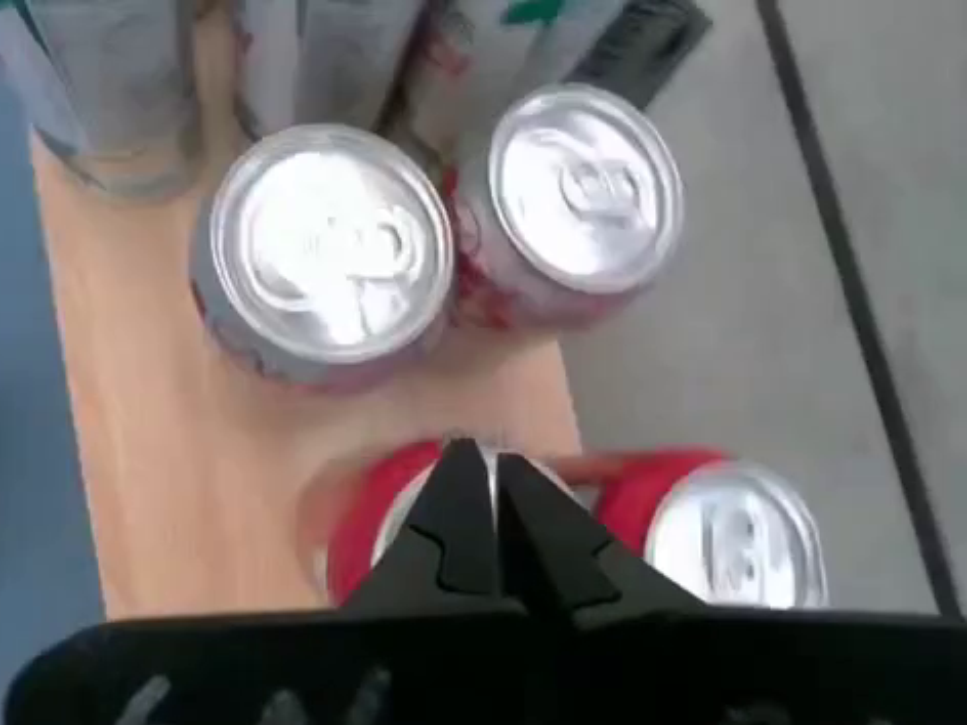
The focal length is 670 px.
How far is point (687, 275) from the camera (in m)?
1.51
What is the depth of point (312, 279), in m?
0.15
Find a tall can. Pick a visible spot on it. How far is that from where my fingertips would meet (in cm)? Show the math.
Where the fingertips would meet: pixel (496, 485), depth: about 10.9 cm
Tall can: pixel (564, 187), depth: about 16.8 cm
Ahead = object depth - fingertip depth = 16.8 - 10.9 = 5.9 cm
Right of the fingertips: about 2.3 cm
Down from the fingertips: about -6.5 cm
Straight-line distance = sqrt(ahead^2 + right^2 + down^2) = sqrt(5.9^2 + 2.3^2 + (-6.5)^2) = 9.1 cm
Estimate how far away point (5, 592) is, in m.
0.36
